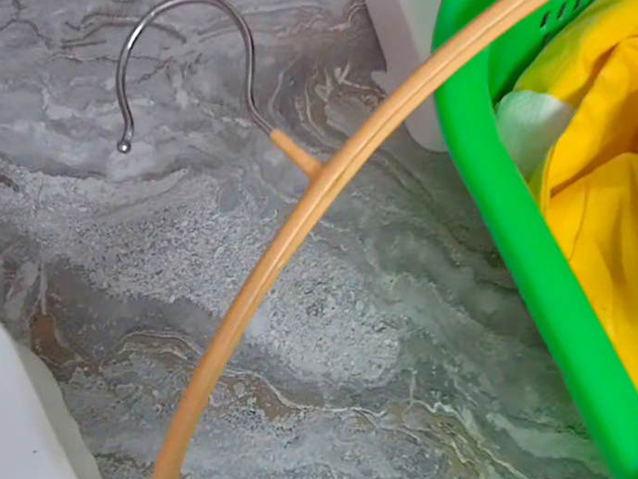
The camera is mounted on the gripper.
Guess how far the spot at (x=240, y=21) is from the lens. -> 0.311 m
Please verify whether the lens is less than 0.44 m from the spot at (x=85, y=283). Return a boolean. -> True
how far away is the spot at (x=317, y=248) from the camera in this shot -> 0.283 m
I need to know if the spot at (x=548, y=419) is closer than 0.2 m to the camera. Return a boolean. -> False
Judging from the image, how far is the spot at (x=85, y=283) from the spot at (x=489, y=434)? -> 0.189 m
Estimate how far from the lens the spot at (x=184, y=151) is. -> 0.295 m
Estimate depth: the spot at (x=489, y=434). -> 0.260 m
